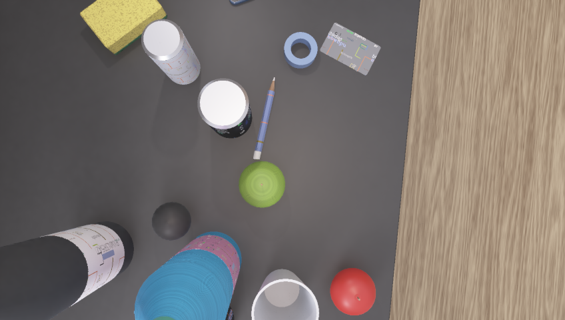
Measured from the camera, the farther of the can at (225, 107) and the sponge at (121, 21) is the sponge.
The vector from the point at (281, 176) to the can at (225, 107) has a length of 13.7 cm.
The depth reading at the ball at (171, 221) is 55.5 cm.
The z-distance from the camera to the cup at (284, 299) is 60.7 cm.
